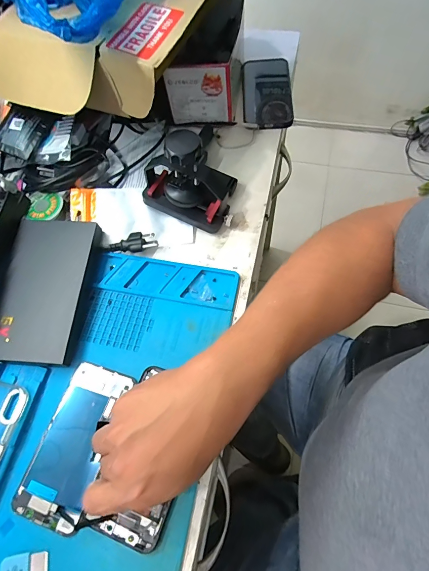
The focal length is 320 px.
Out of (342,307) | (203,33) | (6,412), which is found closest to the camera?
(342,307)

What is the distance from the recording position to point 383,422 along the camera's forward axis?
274 millimetres

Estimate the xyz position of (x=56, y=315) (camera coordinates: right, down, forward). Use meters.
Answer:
(-0.180, 0.034, 0.368)

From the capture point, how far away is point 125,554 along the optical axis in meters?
0.281

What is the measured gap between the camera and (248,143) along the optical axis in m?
0.486

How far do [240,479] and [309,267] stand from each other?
83.0 cm

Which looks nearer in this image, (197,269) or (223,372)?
(223,372)

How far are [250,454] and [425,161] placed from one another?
4.269 ft

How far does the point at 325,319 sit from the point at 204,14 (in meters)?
0.493

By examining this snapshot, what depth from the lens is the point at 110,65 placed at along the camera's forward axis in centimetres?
33.7

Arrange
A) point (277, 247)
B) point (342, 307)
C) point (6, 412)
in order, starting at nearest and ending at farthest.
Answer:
1. point (342, 307)
2. point (6, 412)
3. point (277, 247)

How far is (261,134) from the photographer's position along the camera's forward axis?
0.494m

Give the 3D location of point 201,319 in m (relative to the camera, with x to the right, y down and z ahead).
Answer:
(-0.015, 0.039, 0.371)

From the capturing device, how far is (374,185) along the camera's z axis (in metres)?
1.350

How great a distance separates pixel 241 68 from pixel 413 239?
0.434 meters

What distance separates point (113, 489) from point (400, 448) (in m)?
0.220

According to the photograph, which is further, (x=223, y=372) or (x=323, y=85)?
(x=323, y=85)

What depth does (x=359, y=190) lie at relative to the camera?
1363 mm

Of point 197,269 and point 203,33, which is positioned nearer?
point 197,269

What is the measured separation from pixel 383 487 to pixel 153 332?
256 mm

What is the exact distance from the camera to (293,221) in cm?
132.5

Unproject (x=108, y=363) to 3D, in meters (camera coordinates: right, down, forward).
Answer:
(-0.117, 0.086, 0.357)

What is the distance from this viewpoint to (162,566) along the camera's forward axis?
10.97 inches
